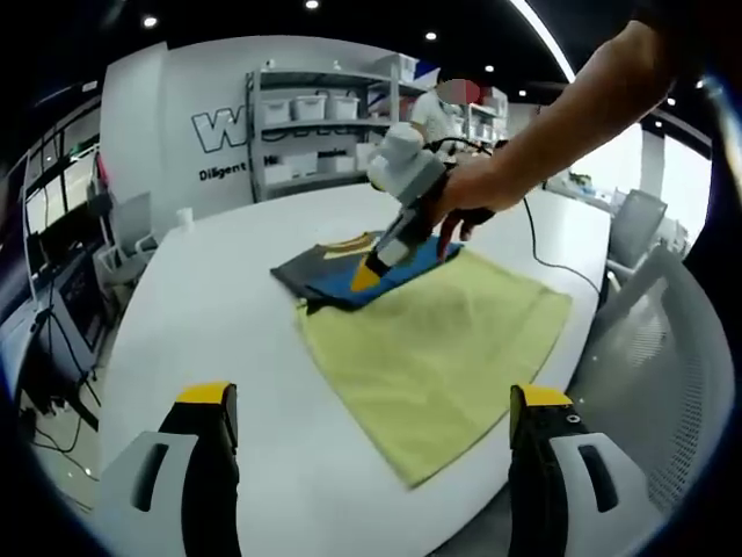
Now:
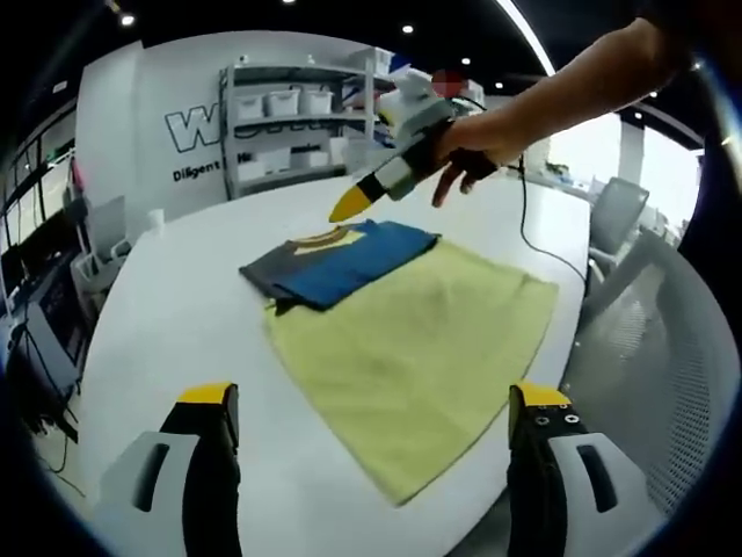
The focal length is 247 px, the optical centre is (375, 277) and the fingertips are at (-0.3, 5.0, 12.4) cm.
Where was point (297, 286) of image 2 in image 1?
[327, 288]
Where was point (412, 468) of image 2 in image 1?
[426, 455]
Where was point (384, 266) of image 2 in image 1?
[409, 272]
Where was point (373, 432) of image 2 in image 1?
[393, 422]
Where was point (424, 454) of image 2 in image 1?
[438, 443]
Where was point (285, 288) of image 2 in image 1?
[316, 289]
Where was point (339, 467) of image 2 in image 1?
[359, 452]
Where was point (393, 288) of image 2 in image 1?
[417, 293]
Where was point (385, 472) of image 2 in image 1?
[401, 458]
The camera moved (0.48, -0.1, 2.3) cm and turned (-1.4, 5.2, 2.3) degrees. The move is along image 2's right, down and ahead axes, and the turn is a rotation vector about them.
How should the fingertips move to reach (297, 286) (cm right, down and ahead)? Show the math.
In image 1: (327, 288)
Lens distortion: small
Corrected for the turn = (327, 288) rotated by (1.4, -5.2, -2.3) degrees = (304, 285)
Disparity in x = 304 - 297 = 7 px, too small to triangulate
Depth by eye ~ 31.4 cm
Right of the camera ~ -10.3 cm
Down from the camera ~ 1.2 cm
Offset = (right, down, depth) - fingertips = (-10.3, 1.2, 31.4) - (-0.3, 5.0, 12.4) = (-10.0, -3.8, 19.0) cm
Is that point where the fingertips would close? no
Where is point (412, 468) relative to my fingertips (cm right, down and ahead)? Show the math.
In image 1: (426, 455)
Lens distortion: too large to triangulate
Depth by eye ~ 13.2 cm
Right of the camera ~ 2.5 cm
Down from the camera ~ 13.3 cm
Offset = (right, down, depth) - fingertips = (2.5, 13.3, 13.2) - (-0.3, 5.0, 12.4) = (2.8, 8.3, 0.8) cm
Is that point where the fingertips would close? no
